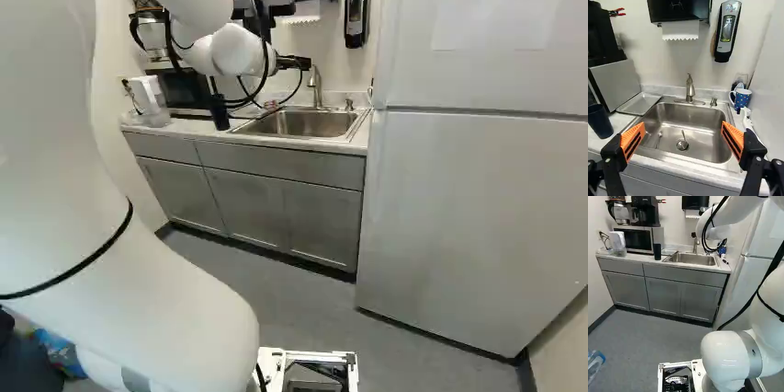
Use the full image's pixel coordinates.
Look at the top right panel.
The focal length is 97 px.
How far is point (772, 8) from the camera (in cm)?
47.6
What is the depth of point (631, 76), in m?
0.792
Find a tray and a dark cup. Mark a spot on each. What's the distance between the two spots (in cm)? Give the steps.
Tray: pixel (640, 103), depth: about 81.3 cm
Dark cup: pixel (597, 121), depth: about 44.7 cm
Offset across the image: about 9.1 cm
Depth offset = 81.3 - 44.7 = 36.6 cm
Total distance = sqrt(offset across the image^2 + depth offset^2) = sqrt(9.1^2 + 36.6^2) = 37.7 cm
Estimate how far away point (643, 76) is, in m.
0.917
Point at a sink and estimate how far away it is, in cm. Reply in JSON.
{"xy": [713, 140], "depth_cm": 71.3}
